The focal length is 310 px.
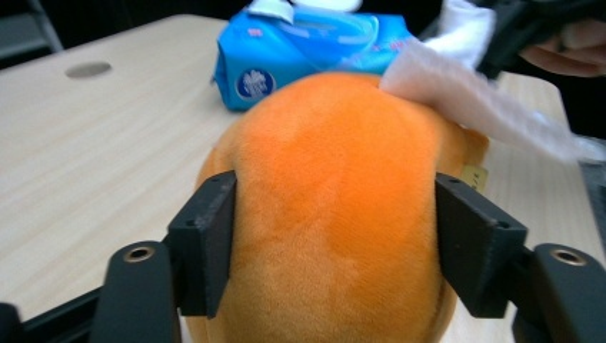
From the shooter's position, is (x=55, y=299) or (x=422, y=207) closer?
(x=422, y=207)

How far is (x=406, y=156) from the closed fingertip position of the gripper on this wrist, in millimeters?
34

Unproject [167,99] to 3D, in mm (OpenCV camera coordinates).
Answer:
(-139, -74, 320)

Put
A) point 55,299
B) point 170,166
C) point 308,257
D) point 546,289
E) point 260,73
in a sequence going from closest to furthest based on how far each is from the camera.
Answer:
point 546,289 → point 308,257 → point 55,299 → point 170,166 → point 260,73

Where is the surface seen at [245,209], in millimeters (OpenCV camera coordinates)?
(-15, 10, 82)

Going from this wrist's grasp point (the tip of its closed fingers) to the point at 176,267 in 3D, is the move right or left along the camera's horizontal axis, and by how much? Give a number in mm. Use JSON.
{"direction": "left", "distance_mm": 36}

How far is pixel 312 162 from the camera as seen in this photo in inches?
3.26

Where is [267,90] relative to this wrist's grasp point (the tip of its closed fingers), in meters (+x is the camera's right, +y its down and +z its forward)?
(-0.041, -0.079, 0.167)

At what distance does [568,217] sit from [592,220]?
0.048 ft

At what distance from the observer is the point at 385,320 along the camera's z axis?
7.3 cm

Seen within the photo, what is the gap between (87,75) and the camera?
36.4cm

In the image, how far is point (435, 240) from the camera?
8.4 centimetres

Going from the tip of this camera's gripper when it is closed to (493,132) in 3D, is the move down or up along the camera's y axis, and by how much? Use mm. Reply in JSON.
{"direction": "up", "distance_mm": 20}

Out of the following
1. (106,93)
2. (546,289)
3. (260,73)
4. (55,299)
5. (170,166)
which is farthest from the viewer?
(106,93)

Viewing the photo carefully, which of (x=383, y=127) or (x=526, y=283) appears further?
(x=383, y=127)

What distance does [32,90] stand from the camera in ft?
1.094

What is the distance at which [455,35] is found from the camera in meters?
0.106

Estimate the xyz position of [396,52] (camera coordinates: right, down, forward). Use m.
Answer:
(0.084, -0.106, 0.274)

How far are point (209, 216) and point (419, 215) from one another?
5.4cm

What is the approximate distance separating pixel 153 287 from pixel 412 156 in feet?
0.228

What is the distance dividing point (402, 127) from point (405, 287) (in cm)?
4.4

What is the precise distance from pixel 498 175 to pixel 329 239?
8.59 inches

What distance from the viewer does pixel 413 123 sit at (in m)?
0.091

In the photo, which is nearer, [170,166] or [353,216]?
[353,216]

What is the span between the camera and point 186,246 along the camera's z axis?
63 mm

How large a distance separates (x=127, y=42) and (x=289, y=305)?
1.669 ft

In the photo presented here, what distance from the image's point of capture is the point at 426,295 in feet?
0.261
